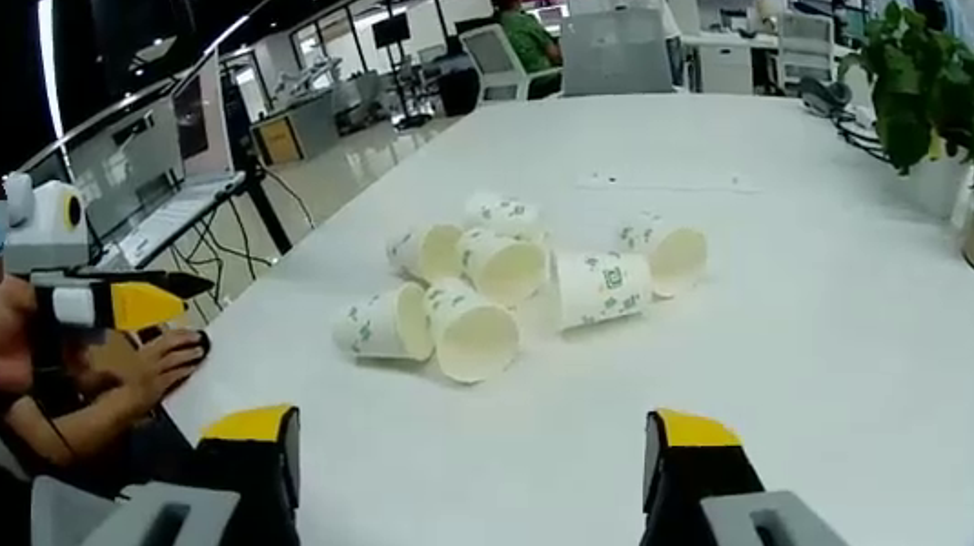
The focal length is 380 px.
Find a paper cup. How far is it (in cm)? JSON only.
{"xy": [474, 330], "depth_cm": 29.7}
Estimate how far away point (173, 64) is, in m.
4.063
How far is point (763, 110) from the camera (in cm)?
71.8
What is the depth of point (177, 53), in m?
3.941
